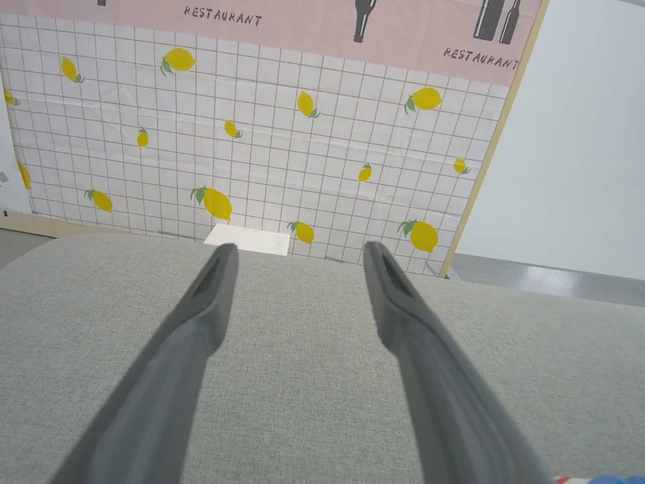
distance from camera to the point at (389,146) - 849 mm
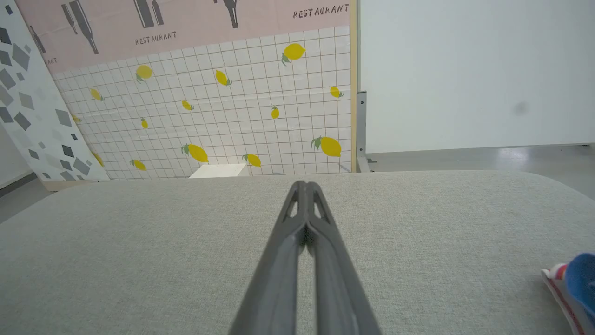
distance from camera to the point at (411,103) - 995 mm
